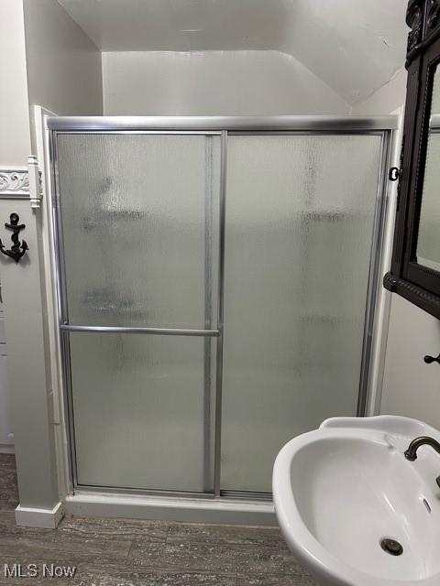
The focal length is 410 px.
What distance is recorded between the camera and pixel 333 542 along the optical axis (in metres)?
0.94

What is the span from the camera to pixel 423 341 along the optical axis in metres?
1.36

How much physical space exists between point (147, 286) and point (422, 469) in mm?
1239

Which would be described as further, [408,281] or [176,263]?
[176,263]

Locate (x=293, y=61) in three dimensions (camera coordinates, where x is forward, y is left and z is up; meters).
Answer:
(2.22, -0.40, 1.27)

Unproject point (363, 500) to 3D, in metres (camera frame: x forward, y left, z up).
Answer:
(1.07, -0.38, -0.55)

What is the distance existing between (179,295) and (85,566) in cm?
119

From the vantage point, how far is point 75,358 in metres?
1.89

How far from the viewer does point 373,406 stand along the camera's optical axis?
179 centimetres

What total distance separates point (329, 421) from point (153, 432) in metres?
1.01

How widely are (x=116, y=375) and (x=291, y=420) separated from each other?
2.77 ft

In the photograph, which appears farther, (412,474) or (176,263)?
(176,263)

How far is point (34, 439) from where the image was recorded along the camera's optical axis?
1846 millimetres

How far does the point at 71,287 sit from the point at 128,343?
359 millimetres

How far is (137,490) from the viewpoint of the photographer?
199 centimetres

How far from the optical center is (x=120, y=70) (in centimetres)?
229

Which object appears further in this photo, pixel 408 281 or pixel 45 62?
pixel 45 62

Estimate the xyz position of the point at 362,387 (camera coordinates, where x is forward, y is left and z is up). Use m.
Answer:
(1.82, -0.64, -0.42)

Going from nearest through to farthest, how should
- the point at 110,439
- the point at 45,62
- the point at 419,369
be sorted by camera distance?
the point at 419,369, the point at 45,62, the point at 110,439

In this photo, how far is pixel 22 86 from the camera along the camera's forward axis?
153cm

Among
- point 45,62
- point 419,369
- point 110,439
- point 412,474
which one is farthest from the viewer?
point 110,439

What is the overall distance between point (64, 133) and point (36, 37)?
352 mm

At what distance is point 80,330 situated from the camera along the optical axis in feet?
6.06
